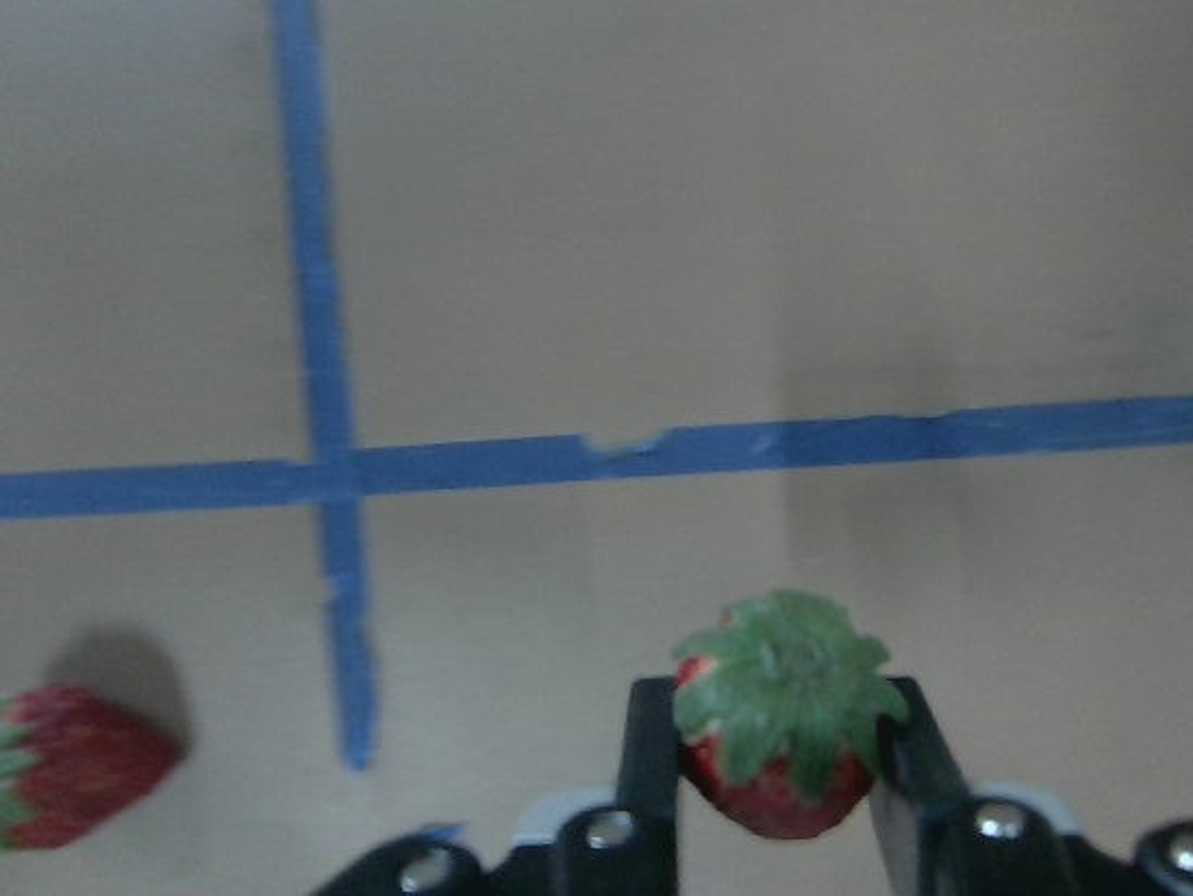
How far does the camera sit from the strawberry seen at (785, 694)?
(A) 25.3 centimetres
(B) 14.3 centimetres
(B)
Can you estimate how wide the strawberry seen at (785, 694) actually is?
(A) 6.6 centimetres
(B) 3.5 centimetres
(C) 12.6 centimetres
(B)
